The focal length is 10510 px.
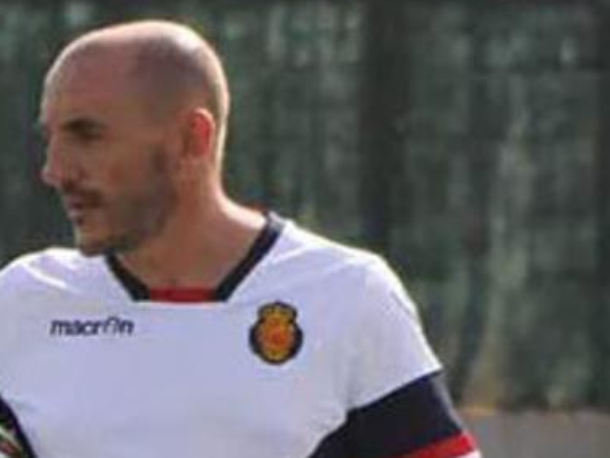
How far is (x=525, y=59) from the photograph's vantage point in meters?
53.6

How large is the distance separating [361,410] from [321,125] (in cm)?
4023

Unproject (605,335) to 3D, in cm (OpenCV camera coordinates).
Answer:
(153, 54, 5358)

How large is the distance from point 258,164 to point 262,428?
133ft

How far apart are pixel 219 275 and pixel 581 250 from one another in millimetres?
39573

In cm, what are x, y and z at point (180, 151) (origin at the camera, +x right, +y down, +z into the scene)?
(-17, -10, 1401)

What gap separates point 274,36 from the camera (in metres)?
54.4

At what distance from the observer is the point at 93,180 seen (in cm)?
1392

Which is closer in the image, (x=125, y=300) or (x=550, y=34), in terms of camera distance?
(x=125, y=300)

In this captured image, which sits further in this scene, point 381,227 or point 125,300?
point 381,227

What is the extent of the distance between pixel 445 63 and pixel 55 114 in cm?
4003

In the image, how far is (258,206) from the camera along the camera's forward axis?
175 ft

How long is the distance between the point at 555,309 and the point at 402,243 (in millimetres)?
1010

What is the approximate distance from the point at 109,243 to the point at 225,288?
0.20 metres

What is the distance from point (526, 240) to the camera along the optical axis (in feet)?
177

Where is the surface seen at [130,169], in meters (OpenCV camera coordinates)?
(-0.23, -0.08, 13.91)

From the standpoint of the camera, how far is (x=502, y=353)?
53.8 m

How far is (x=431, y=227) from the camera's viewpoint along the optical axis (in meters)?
54.1

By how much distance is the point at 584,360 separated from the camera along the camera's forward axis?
176 feet

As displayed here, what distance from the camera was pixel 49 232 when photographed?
55502 mm

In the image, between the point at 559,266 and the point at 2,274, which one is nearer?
the point at 2,274
